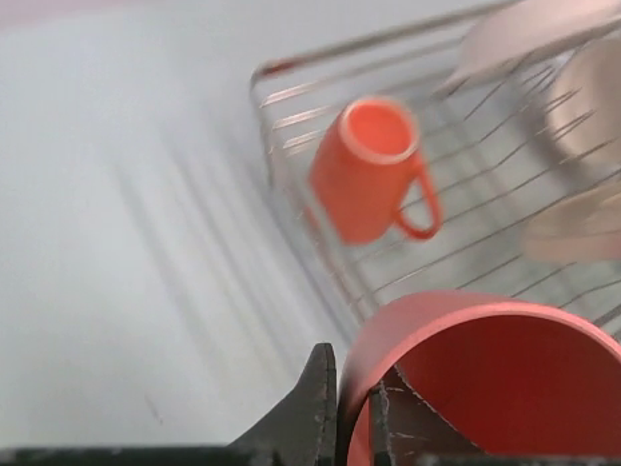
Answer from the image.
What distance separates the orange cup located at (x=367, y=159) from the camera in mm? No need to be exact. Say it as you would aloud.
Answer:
Three hundred fifty-seven millimetres
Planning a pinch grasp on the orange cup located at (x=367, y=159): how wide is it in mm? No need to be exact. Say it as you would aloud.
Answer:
Eighty-six millimetres
